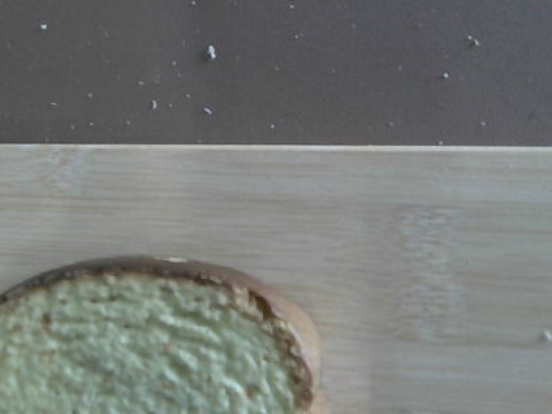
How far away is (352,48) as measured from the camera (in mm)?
197

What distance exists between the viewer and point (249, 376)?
15.9 centimetres

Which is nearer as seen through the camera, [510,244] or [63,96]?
[510,244]

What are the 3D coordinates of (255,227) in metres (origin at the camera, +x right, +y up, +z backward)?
(-0.006, -0.006, -0.181)

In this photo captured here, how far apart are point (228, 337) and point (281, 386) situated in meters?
0.018

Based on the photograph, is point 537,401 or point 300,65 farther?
point 300,65

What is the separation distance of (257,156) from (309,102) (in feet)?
0.097

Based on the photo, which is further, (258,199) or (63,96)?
(63,96)

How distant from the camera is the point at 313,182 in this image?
180 millimetres

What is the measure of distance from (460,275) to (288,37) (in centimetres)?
9.3

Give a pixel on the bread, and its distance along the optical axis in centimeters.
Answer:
(124, 383), 16.2 centimeters

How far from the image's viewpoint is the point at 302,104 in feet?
0.649

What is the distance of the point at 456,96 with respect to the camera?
0.632 ft

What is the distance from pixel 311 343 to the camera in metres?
0.165

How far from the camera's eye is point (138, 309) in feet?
0.534

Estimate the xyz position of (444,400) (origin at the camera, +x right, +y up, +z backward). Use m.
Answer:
(0.047, -0.054, -0.174)

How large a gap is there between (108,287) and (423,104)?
11.2 cm

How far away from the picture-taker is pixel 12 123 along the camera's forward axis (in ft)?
0.685
